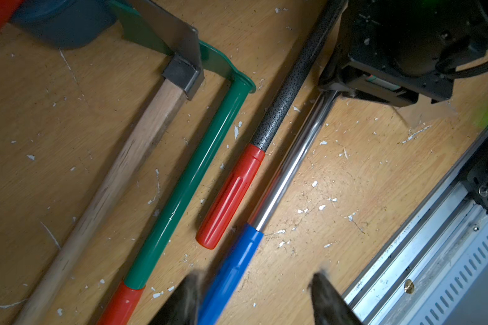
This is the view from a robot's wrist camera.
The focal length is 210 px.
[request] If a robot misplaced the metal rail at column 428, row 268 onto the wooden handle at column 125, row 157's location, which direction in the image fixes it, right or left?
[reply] Right.
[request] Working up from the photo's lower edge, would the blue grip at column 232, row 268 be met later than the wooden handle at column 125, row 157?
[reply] No.
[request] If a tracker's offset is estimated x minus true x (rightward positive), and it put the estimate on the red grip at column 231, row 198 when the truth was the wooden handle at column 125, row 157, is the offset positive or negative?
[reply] Positive.
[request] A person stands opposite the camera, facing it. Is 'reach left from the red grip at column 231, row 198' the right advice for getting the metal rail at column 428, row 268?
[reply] Yes.
